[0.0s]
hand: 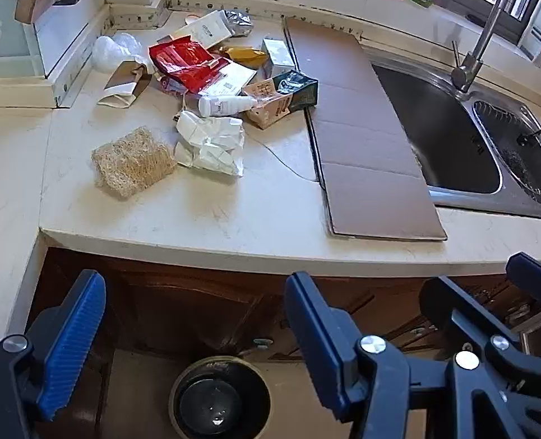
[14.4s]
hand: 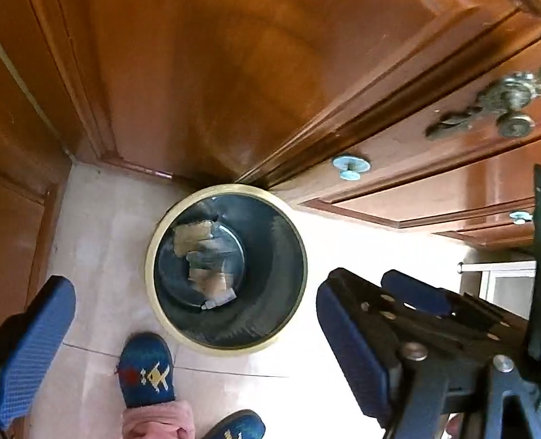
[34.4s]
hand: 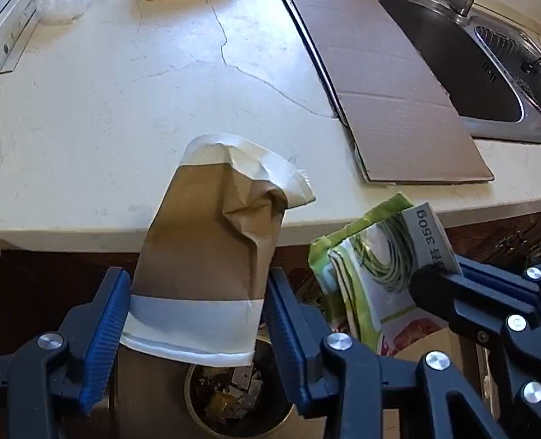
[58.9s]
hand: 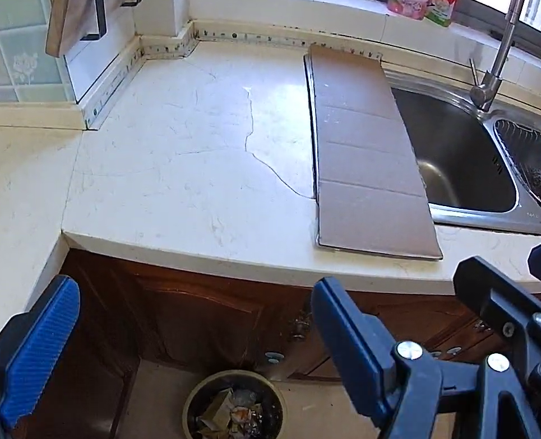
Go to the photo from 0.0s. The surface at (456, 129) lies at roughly 74.9 cm from the camera.
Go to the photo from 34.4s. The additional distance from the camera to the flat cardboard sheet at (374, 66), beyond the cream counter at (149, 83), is 7.6 cm.
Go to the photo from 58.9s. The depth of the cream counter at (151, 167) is 45.9 cm.
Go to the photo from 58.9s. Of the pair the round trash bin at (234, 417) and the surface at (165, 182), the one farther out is the round trash bin at (234, 417).
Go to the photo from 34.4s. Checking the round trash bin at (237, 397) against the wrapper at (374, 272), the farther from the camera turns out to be the round trash bin.
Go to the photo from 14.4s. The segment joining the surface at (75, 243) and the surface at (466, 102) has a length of 65.0 cm.
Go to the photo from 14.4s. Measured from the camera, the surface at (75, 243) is 58.5 cm away.
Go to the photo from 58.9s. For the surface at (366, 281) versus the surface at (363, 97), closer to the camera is the surface at (366, 281).
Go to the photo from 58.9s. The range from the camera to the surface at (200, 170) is 47.1 cm.
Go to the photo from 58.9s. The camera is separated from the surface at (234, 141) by 51.9 cm.
